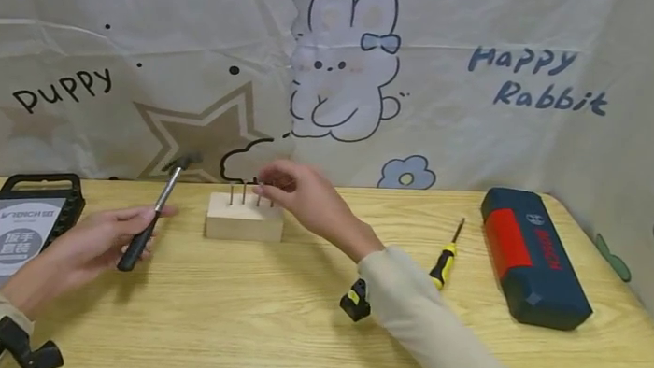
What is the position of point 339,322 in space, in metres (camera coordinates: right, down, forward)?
(0.013, 0.178, 0.564)

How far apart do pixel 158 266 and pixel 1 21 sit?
1.255 ft

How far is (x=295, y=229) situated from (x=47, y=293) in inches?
12.70

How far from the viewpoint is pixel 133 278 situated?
54.6 cm

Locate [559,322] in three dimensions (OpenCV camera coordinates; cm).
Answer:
(26.3, 17.4, 59.2)

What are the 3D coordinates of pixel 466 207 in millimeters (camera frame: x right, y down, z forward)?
(210, 38, 750)

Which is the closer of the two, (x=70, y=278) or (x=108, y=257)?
(x=70, y=278)

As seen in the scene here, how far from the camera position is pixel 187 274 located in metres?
0.57

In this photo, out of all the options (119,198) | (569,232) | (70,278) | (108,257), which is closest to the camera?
(70,278)

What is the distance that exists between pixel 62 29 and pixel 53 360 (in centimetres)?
40.3

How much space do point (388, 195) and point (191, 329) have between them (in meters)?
0.38

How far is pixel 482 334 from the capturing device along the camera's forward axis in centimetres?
58.9

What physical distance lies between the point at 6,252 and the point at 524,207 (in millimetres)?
684

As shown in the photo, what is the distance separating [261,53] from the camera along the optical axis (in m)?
0.56

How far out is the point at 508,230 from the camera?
26.47 inches

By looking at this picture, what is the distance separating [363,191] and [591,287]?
1.069 ft

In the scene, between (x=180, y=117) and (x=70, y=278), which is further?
(x=180, y=117)

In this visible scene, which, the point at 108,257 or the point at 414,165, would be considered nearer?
the point at 108,257

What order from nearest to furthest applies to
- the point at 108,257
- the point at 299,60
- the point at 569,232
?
the point at 108,257
the point at 299,60
the point at 569,232

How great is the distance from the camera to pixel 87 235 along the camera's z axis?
444 mm

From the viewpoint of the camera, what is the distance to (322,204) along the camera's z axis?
527 millimetres

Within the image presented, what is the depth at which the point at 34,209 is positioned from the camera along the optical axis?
0.56 m

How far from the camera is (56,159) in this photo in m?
0.64
